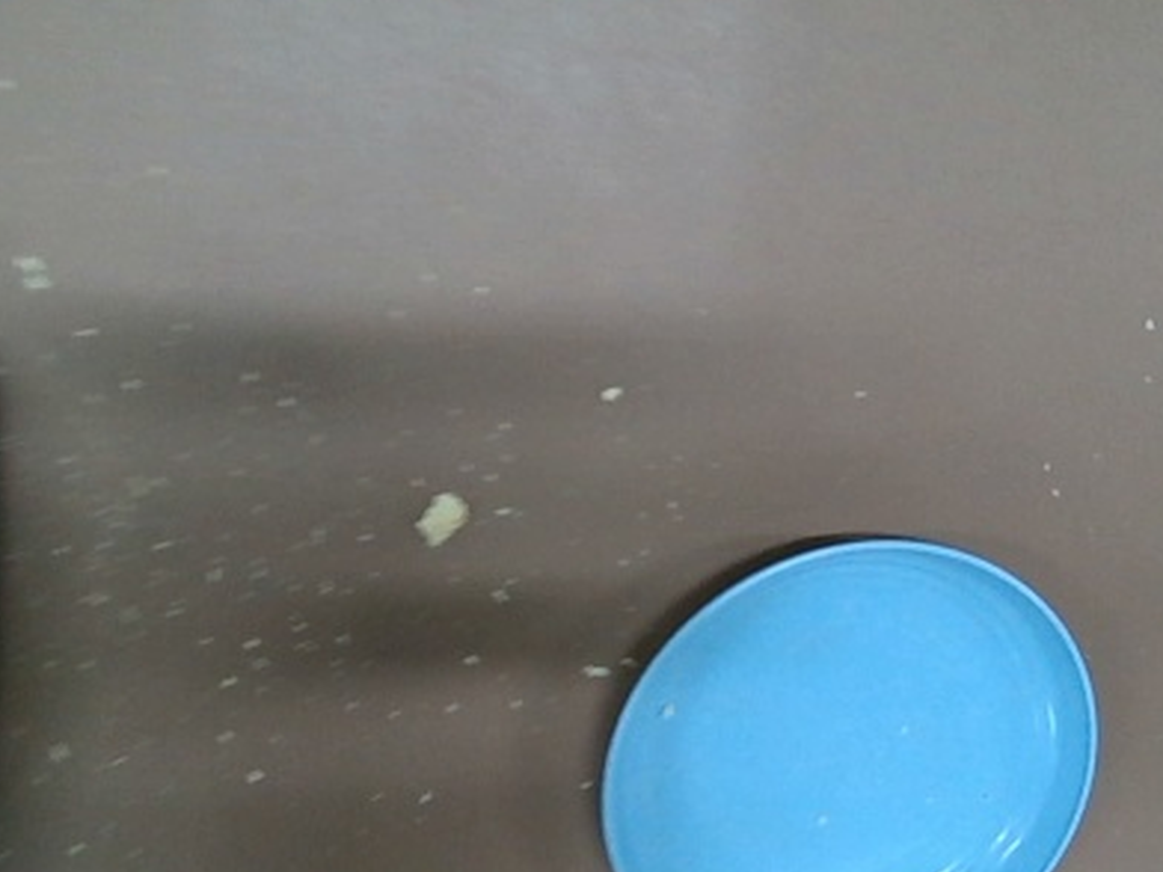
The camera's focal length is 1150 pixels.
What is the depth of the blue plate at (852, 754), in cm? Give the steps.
Real size ≈ 19.8 cm
Edges: (608, 851), (1086, 681)
Size in the image = √((1086 - 608)² + (851 - 681)²) = 507 px
Distance from the camera = focal length × real size / size in the image = 1150 × 19.8 / 507 = 44.9 cm
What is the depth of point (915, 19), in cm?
38.6
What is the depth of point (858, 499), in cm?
43.6
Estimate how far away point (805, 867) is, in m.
0.477
